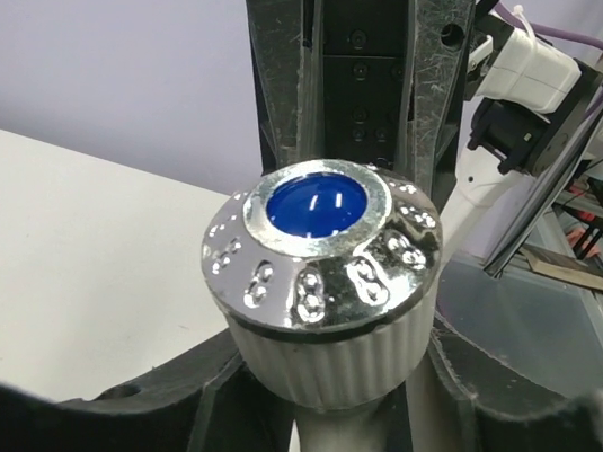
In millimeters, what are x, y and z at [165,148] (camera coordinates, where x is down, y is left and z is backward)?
(-135, 234, -897)

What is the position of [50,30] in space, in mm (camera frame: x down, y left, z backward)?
(-295, 377, -804)

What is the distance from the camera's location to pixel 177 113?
2.806ft

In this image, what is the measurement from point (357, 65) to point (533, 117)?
359 millimetres

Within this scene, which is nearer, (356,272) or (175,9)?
(356,272)

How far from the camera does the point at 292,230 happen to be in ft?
0.264

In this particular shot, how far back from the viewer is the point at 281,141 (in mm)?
163

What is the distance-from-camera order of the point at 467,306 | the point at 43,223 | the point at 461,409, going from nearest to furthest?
1. the point at 461,409
2. the point at 43,223
3. the point at 467,306

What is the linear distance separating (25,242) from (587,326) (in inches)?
37.38

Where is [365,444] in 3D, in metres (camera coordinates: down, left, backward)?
(0.044, -0.013, -0.095)

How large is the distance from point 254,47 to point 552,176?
0.747m

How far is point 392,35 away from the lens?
18.4 centimetres

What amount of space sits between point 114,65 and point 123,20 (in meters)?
0.075

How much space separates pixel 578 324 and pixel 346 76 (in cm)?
89.2

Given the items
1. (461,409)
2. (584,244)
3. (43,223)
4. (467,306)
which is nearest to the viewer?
(461,409)

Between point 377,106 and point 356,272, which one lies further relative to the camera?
point 377,106

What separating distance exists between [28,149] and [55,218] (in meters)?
0.173

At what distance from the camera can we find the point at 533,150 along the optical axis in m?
0.481

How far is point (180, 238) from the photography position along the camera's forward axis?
778mm

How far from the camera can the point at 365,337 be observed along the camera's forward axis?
0.235 ft

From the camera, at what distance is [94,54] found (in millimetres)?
817

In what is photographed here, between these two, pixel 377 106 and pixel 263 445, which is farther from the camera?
pixel 377 106

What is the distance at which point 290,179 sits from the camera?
0.089 metres
